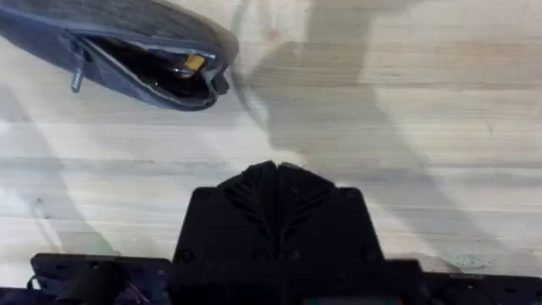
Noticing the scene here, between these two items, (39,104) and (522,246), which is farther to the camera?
(522,246)

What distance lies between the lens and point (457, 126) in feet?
1.085

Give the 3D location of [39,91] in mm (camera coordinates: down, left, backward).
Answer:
(-63, 265, -350)

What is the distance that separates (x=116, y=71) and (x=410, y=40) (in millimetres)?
268

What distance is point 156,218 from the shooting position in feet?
1.332

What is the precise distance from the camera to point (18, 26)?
24.3cm

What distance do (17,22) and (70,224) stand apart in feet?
0.923

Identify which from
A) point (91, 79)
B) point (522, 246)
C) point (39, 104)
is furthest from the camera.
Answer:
point (522, 246)

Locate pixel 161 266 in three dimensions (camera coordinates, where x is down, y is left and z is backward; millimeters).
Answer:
(163, 155, -425)

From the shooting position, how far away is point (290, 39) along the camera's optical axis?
30.9cm

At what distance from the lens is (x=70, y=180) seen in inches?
15.45

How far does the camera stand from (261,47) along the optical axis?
315mm

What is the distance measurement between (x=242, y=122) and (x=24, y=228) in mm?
350

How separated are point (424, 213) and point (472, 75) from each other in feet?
0.541

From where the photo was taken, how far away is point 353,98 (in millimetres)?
327

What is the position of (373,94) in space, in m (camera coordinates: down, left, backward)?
(-0.056, -0.104, -0.324)

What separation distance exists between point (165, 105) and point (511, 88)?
0.340 m

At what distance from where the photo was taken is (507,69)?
30.5 centimetres

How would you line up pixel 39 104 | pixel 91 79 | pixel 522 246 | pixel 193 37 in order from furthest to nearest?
pixel 522 246, pixel 39 104, pixel 91 79, pixel 193 37

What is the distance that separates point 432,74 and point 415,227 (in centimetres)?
18.8

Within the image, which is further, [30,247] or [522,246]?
[30,247]

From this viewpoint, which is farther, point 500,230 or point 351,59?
point 500,230

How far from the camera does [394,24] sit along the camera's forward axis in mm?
297
